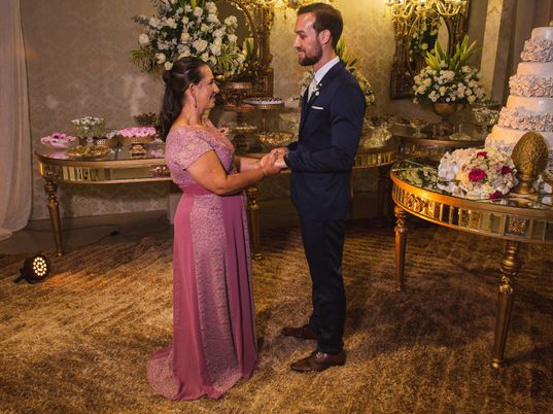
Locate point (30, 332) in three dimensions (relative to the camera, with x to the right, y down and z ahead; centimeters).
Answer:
(-171, 87, 369)

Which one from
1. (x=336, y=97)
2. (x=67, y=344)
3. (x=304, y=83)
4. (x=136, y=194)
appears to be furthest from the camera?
(x=136, y=194)

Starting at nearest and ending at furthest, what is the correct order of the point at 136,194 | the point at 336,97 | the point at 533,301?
the point at 336,97, the point at 533,301, the point at 136,194

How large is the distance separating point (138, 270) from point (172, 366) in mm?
1810

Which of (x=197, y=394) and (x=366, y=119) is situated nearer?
(x=197, y=394)

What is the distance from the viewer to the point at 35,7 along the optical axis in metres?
5.51

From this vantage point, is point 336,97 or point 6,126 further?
point 6,126

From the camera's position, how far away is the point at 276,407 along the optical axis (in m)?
2.91

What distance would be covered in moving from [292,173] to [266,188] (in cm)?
401

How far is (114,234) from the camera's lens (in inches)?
225

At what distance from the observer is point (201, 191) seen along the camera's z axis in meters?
2.80

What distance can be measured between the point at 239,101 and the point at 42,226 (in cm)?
279

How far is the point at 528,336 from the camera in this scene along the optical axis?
369 cm

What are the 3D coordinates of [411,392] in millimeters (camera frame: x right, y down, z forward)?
(768, 1059, 3048)

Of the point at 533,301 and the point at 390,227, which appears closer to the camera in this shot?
the point at 533,301

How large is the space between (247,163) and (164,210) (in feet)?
11.7

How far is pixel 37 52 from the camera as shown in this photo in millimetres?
5631

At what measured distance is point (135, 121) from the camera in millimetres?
6120

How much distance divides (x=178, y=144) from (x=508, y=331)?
2.43 m

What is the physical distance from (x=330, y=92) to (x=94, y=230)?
396cm

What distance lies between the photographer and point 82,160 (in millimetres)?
4477

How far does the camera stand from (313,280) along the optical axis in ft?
10.6

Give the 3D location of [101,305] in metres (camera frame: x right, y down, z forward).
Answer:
(-1.35, 0.76, 4.09)
